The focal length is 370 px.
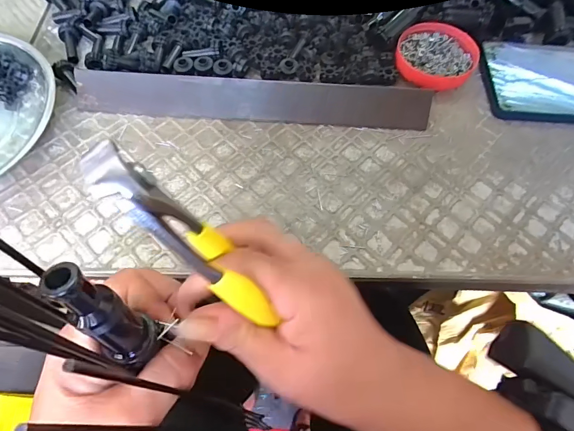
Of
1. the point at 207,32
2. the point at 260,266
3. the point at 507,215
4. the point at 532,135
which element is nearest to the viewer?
the point at 260,266

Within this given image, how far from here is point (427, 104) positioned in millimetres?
342

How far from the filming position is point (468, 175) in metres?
0.33

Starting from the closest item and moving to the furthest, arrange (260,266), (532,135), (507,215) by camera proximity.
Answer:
(260,266)
(507,215)
(532,135)

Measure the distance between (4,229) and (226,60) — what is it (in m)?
0.24

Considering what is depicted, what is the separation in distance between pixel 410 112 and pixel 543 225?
5.81 inches

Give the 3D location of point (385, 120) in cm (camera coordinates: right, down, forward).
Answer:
(9.2, -8.8, 34.8)

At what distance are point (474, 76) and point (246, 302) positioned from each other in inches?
13.91

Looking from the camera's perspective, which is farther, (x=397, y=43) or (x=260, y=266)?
(x=397, y=43)

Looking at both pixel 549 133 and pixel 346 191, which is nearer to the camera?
pixel 346 191

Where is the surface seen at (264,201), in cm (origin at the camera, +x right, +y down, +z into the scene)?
(-1.8, -1.1, 30.7)

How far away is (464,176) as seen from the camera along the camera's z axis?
0.33 meters

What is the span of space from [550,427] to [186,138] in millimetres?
324

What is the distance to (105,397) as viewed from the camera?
163 millimetres

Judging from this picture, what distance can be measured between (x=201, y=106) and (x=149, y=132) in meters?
0.05

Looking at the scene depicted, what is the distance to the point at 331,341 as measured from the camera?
0.17 metres

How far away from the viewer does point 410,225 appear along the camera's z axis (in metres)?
0.30

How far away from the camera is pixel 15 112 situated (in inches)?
13.46

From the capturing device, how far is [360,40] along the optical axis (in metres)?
0.38

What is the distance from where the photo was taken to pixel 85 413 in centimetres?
16.0

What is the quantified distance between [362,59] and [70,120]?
28.0 centimetres

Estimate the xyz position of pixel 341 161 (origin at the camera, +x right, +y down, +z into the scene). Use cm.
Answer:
(4.8, -4.7, 32.8)

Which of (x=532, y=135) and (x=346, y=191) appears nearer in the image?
(x=346, y=191)
